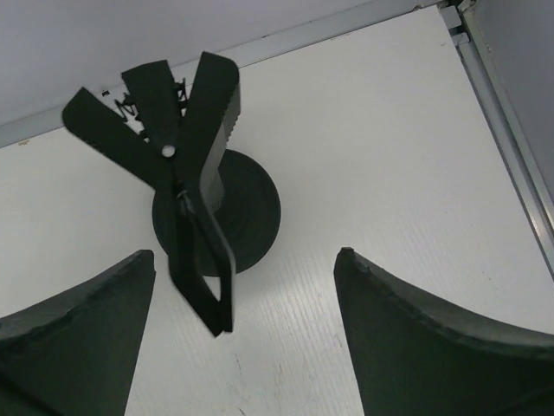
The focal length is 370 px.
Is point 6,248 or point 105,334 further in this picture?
point 6,248

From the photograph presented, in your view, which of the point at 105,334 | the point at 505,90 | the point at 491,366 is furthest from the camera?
the point at 505,90

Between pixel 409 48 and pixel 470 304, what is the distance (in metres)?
0.241

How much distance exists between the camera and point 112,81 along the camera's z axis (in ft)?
1.110

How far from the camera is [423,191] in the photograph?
1.153 ft

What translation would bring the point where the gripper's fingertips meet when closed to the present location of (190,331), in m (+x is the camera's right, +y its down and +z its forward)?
(-0.061, 0.088, 0.169)

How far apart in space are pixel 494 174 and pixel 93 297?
36.5 cm

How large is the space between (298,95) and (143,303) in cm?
27.1

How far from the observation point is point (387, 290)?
10.1 cm

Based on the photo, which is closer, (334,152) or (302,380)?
(302,380)

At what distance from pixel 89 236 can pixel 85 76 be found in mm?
140

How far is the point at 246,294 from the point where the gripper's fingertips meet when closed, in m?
0.186

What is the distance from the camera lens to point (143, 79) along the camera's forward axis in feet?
0.386

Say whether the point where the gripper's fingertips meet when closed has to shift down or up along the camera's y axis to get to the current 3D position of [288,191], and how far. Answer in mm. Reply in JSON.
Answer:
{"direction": "up", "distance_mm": 32}

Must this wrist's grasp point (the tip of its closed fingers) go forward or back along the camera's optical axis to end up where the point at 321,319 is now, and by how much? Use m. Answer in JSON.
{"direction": "forward", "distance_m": 0.180}

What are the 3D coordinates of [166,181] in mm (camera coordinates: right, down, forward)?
(-35, -9, 118)

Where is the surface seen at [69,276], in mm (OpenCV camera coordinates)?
(-182, 59, 314)

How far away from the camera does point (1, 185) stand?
1.045ft

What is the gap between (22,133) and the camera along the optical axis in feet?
1.083

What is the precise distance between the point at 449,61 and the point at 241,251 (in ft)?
0.870

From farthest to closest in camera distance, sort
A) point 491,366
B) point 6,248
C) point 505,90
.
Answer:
point 505,90, point 6,248, point 491,366

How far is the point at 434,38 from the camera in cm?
37.1

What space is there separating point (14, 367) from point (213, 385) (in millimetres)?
285

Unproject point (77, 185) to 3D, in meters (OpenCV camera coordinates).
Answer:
(-0.180, -0.021, 0.325)

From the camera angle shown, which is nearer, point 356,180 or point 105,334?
point 105,334

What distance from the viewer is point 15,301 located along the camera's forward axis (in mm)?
308

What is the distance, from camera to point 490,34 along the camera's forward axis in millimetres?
372
